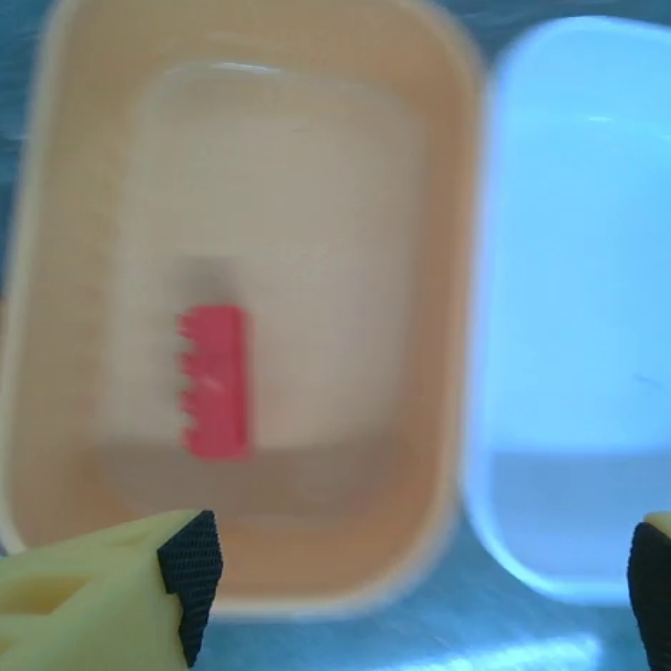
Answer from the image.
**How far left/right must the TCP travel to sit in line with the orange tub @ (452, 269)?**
Lining my fingers up with the orange tub @ (452, 269) takes a sideways move of 0.012 m to the right.

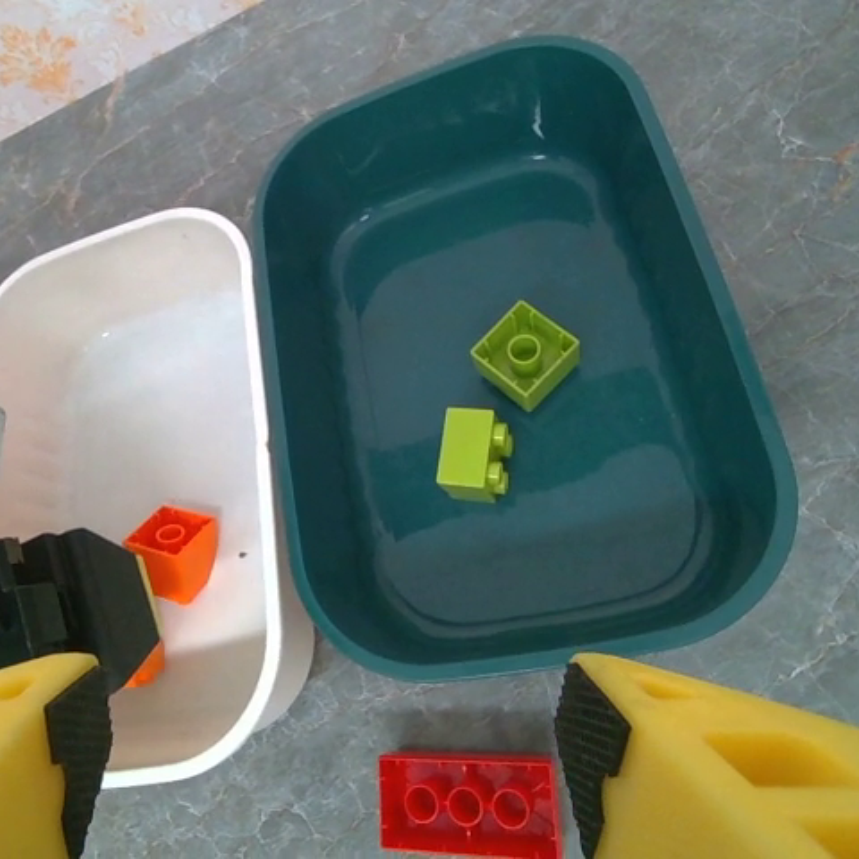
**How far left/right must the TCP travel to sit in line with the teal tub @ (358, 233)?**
Lining my fingers up with the teal tub @ (358, 233) takes a sideways move of 0.014 m to the right.

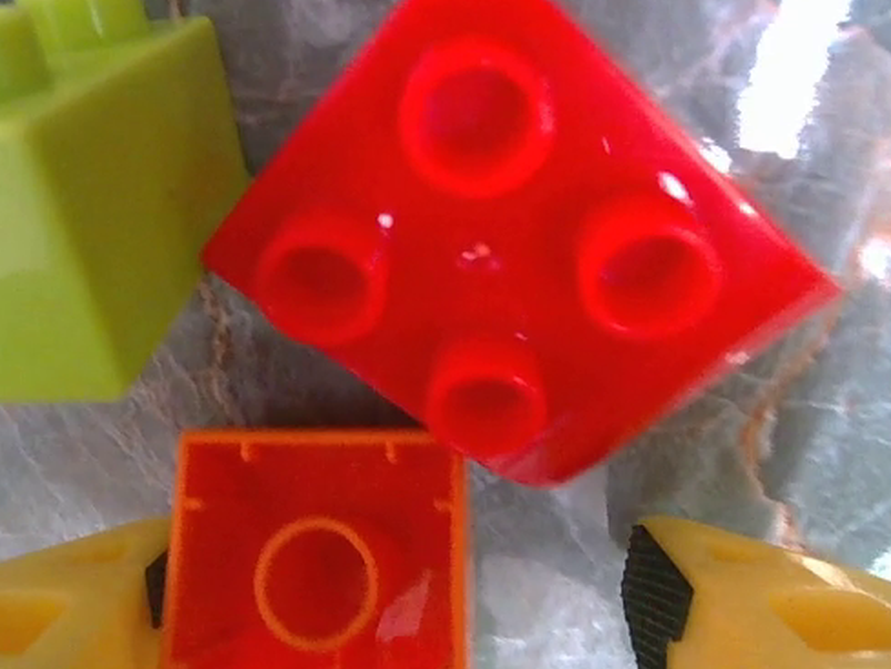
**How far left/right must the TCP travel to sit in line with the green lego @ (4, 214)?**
Lining my fingers up with the green lego @ (4, 214) takes a sideways move of 0.023 m to the left.

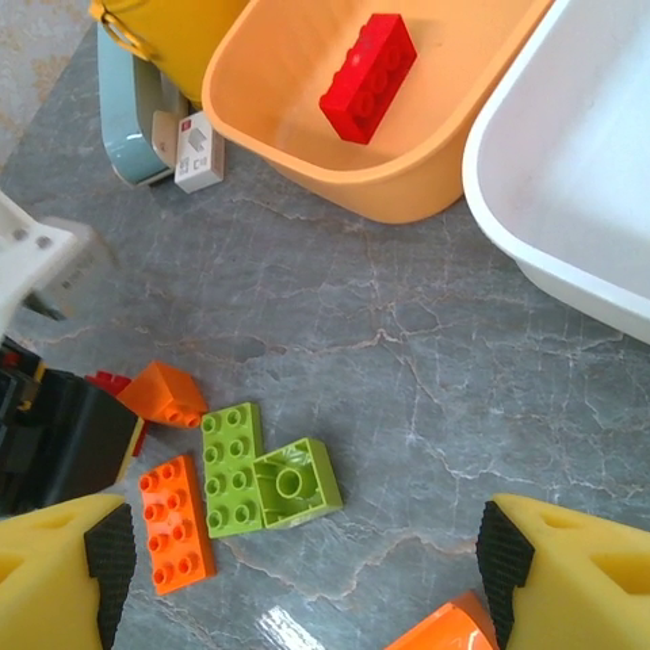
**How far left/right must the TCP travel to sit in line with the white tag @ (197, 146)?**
Lining my fingers up with the white tag @ (197, 146) takes a sideways move of 0.073 m to the left.

